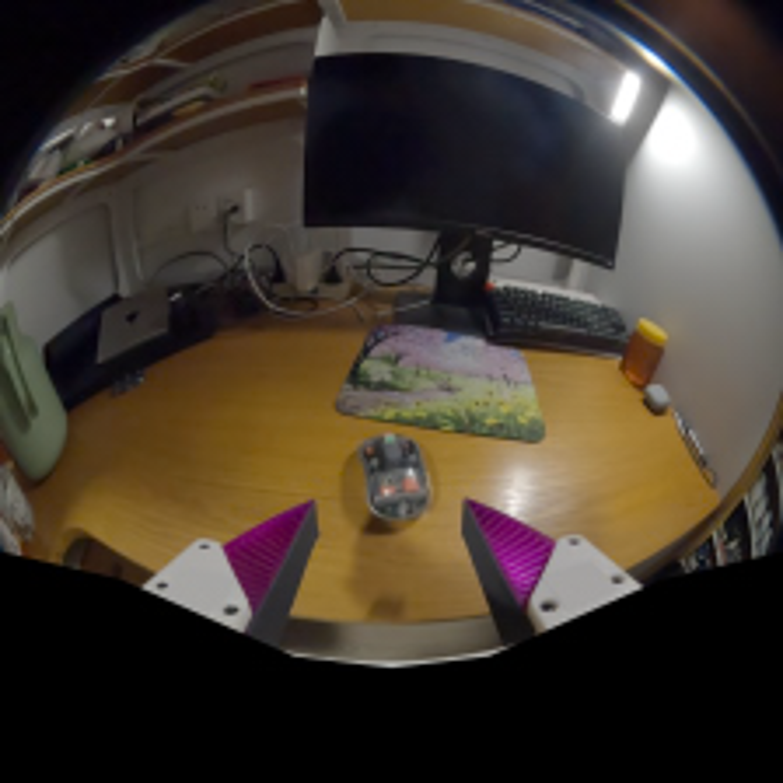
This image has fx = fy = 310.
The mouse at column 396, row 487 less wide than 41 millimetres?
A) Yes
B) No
B
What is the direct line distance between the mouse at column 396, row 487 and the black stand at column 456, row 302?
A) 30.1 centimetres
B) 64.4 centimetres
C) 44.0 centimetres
C
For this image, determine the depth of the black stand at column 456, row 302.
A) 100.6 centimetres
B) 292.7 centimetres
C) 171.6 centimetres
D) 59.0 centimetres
D
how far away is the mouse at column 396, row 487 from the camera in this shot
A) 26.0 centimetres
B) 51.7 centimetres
A
